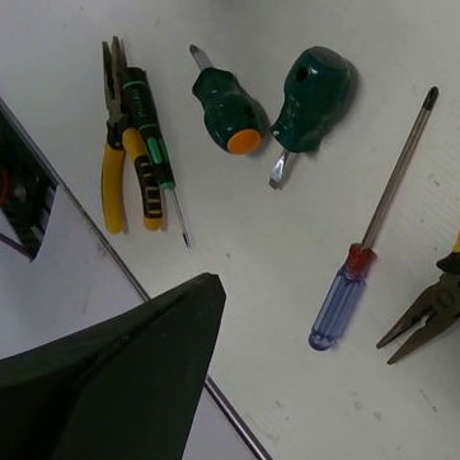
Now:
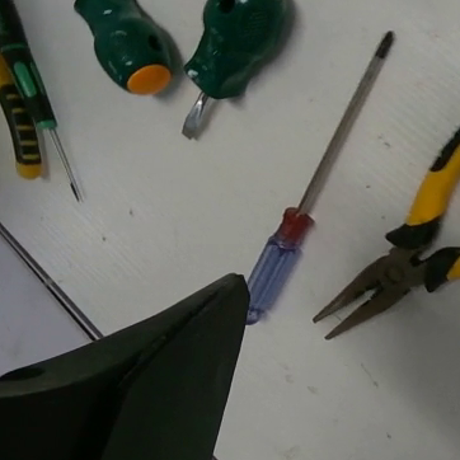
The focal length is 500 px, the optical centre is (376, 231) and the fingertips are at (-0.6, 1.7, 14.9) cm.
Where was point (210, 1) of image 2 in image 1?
[289, 75]
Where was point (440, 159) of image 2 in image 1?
out of view
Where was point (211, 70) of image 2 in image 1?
[290, 129]
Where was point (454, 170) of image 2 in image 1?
out of view
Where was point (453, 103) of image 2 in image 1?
out of view
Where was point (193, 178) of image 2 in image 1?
[278, 222]
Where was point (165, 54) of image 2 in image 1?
[257, 120]
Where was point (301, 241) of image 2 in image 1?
[365, 272]
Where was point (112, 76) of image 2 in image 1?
[216, 141]
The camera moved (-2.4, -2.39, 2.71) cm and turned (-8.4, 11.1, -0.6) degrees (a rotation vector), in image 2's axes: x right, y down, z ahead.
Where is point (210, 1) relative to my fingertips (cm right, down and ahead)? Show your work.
Same point in image 1: (289, 75)
Lens distortion: small
Corrected for the turn = (289, 75) rotated by (8.4, -11.1, 0.6) degrees = (178, -24)
Parallax in x = 178 − 210 = -32 px
Pixels from centre = 178 − 376 = -198 px
Depth = (focal length × move right − pixels from centre × move ahead) ÷ parallax = (500 × (-2.4) − (-198) × 2.71) ÷ (-32) = (-1200 − (-536.58)) ÷ (-32) = -663.42 ÷ (-32) = 20.7 cm
Right of the camera = (x − centre x) × depth ÷ focal length = (210 − 376) × 20.7 ÷ 500 = -6.9 cm
Down from the camera = (y − centre y) × depth ÷ focal length = (1 − 231) × 20.7 ÷ 500 = -9.5 cm
Offset = (right, down, depth) − fingertips = (-6.9, -9.5, 20.7) − (-0.6, 1.7, 14.9) = (-6.3, -11.2, 5.8) cm
Between the fingers? no
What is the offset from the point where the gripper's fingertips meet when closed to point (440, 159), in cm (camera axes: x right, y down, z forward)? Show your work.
Same point in image 1: out of view, so can't triangulate
Depth ≈ 21.3 cm
Right of the camera = (x − centre x) × depth ÷ focal length = (440 − 376) × 21.3 ÷ 500 = 2.7 cm
Down from the camera = (y − centre y) × depth ÷ focal length = (159 − 231) × 21.3 ÷ 500 = -3.1 cm
Offset = (right, down, depth) − fingertips = (2.7, -3.1, 21.3) − (-0.6, 1.7, 14.9) = (3.3, -4.8, 6.4) cm
Between the fingers? no
